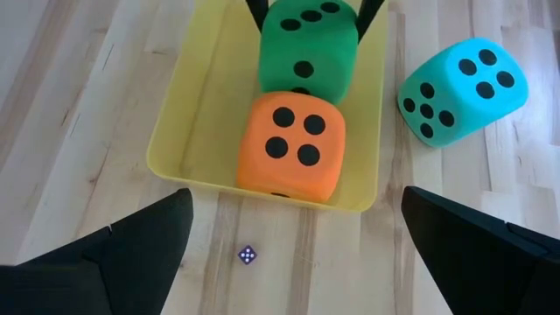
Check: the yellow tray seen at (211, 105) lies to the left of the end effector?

Yes.

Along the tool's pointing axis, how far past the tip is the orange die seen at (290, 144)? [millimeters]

114 millimeters.

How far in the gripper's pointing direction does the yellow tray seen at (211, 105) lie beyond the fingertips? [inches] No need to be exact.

8 inches.

